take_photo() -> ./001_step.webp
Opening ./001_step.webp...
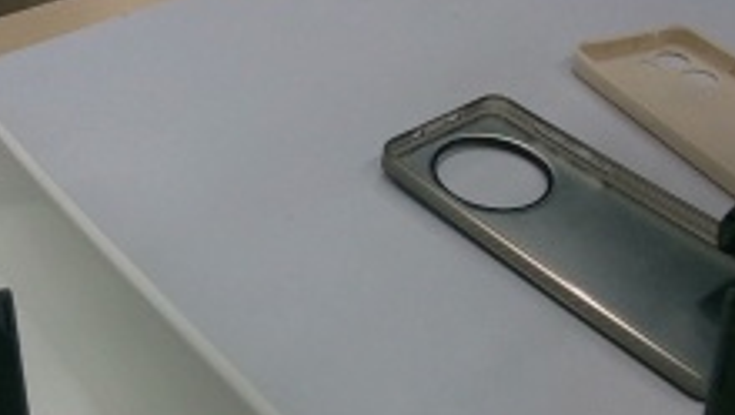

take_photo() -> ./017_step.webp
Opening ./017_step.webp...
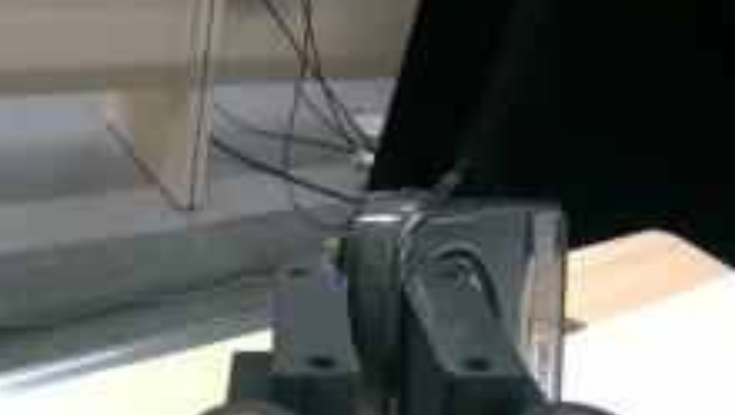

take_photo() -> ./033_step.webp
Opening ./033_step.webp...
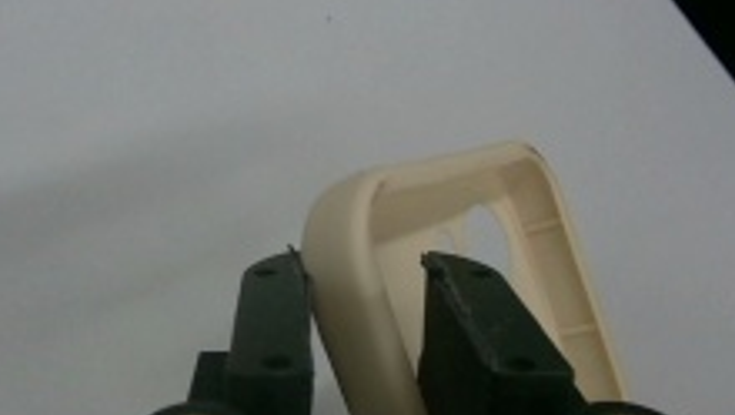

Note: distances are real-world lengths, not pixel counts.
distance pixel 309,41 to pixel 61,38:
4 inches
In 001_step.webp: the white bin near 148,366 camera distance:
6 inches
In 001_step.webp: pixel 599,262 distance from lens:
12 inches
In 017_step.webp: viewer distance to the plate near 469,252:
4 inches
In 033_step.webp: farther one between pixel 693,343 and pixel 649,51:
Pixel 649,51
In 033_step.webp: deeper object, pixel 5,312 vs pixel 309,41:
Pixel 309,41
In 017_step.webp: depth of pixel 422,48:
60 inches
